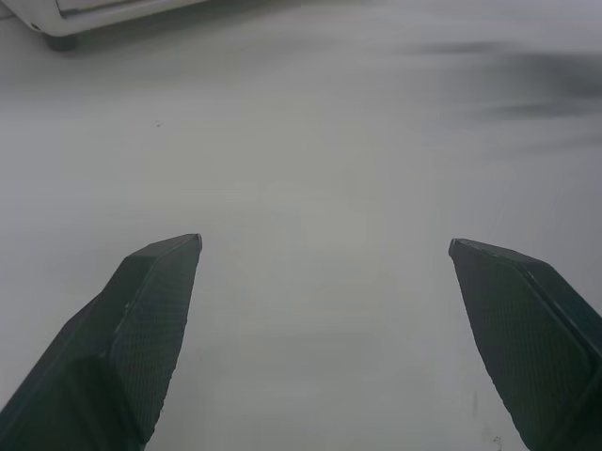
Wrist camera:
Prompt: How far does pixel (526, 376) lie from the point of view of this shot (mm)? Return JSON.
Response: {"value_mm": 68}

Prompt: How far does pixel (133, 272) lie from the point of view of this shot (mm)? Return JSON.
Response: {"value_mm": 69}

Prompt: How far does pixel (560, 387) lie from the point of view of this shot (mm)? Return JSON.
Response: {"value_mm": 61}

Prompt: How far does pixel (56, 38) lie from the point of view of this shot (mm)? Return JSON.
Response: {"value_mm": 225}

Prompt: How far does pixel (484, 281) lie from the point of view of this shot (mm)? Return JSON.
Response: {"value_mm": 84}

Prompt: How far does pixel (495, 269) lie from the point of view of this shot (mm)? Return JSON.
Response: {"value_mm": 81}

